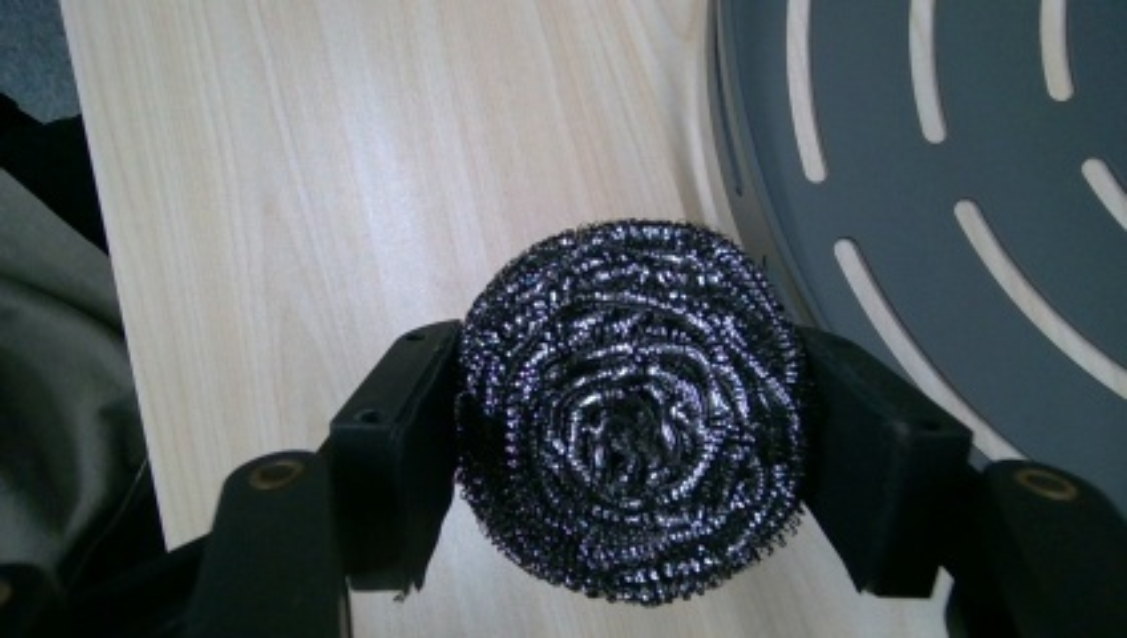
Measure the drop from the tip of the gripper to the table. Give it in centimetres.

8.7 cm.

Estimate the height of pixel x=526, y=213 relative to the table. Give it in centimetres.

0.0 cm.

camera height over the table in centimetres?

20.0 cm.

